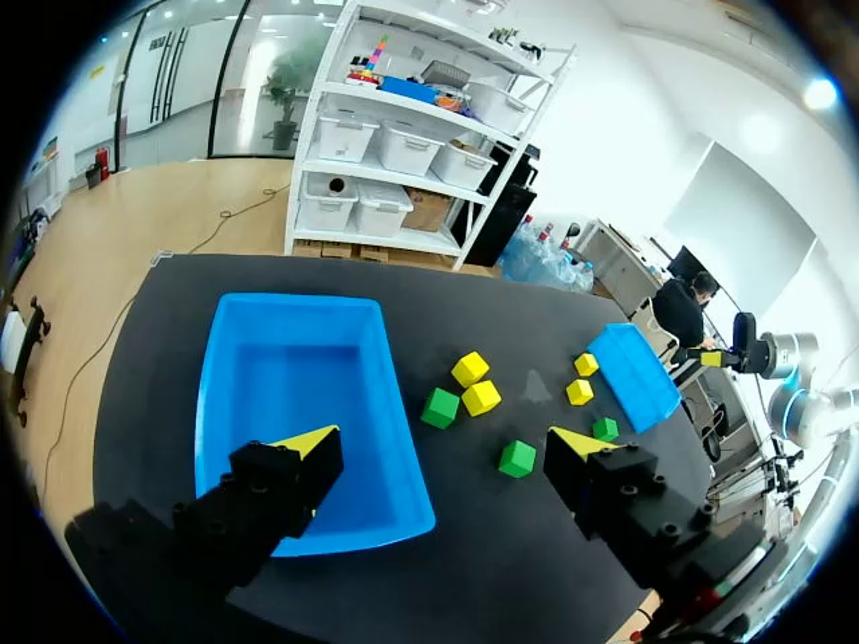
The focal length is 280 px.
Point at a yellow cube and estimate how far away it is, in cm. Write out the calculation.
Pixel: (481, 396)
Opposite edges: (466, 405), (496, 389)
Apparent size = sqrt((496 - 466)^2 + (405 - 389)^2) = 34 px
Actual size ≈ 4.0 cm
Depth = focal length * actual size / apparent size = 280 * 4.0 / 34 = 32.9 cm
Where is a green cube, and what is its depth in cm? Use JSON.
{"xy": [517, 456], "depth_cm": 27.9}
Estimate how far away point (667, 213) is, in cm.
268.1
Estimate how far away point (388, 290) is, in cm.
41.9
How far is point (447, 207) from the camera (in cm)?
167.2
